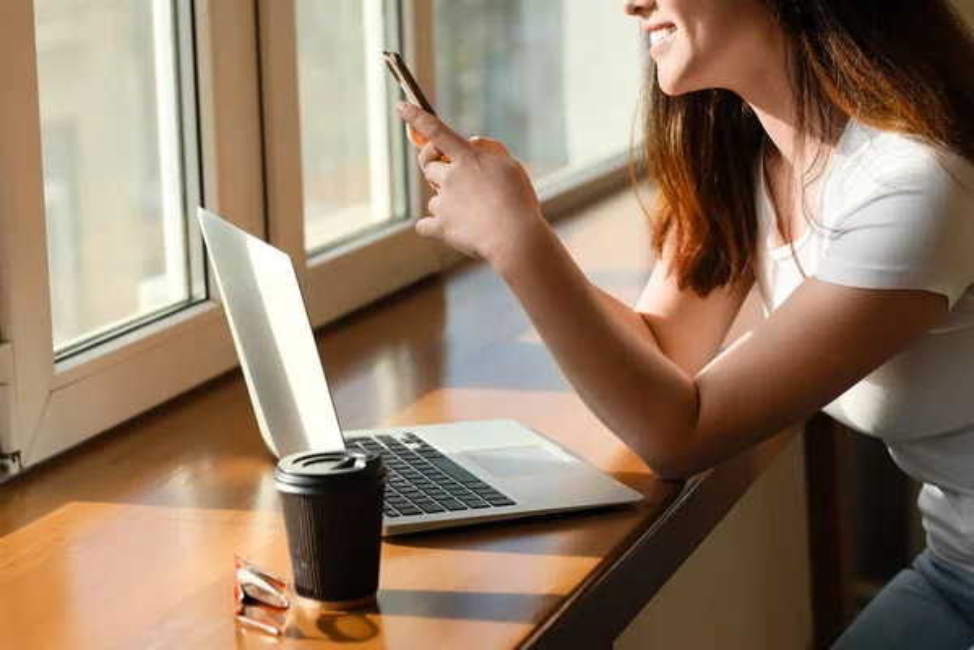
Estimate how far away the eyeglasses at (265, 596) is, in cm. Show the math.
Opposite edges: (234, 556), (283, 633)
Physical span ≈ 8.0 cm
Span in the image = √((283 − 234)² + (633 − 556)²) = 91 px
Focal length ≈ 2590 px
Depth = focal length × physical span / span in the image = 2590 × 8.0 / 91 = 227.7 cm
